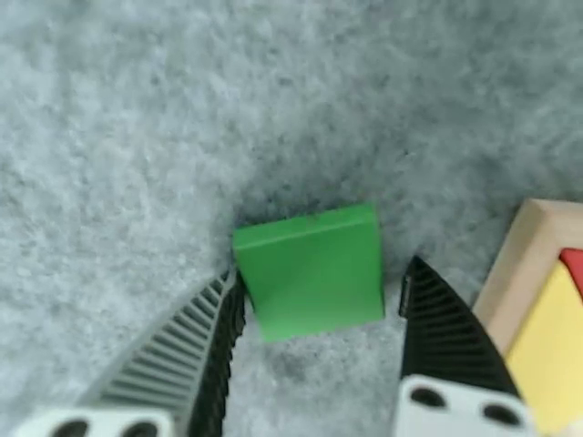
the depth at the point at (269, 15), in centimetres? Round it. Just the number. 9
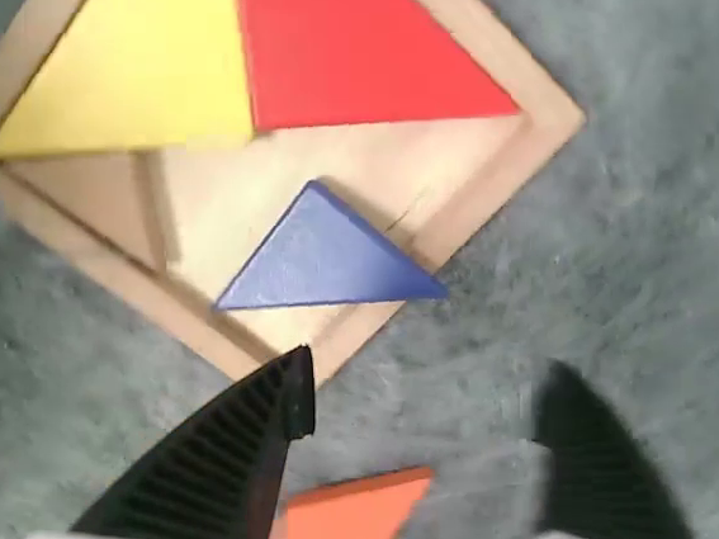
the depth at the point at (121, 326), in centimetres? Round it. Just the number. 18
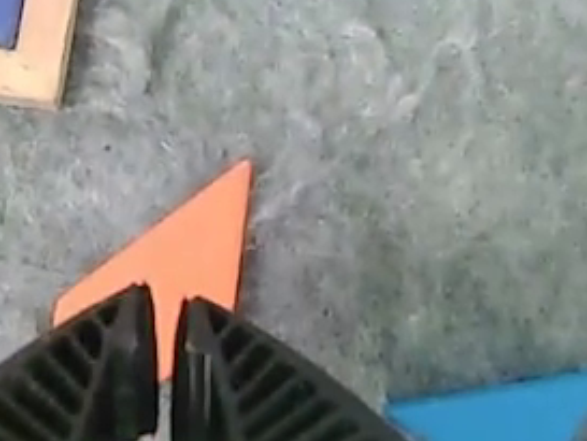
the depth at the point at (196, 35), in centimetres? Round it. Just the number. 21
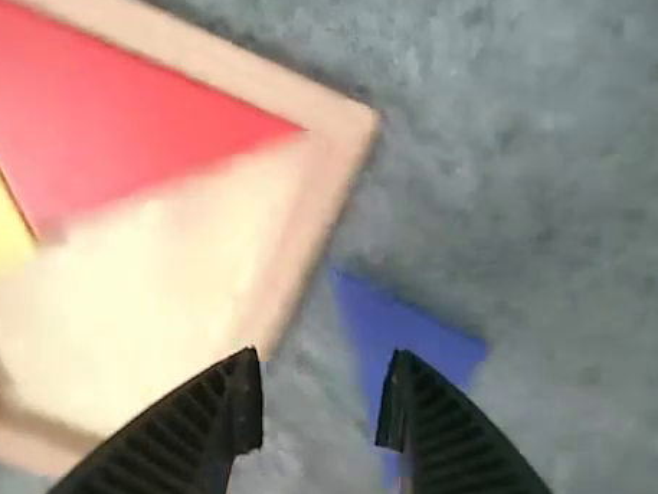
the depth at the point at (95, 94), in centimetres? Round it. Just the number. 15
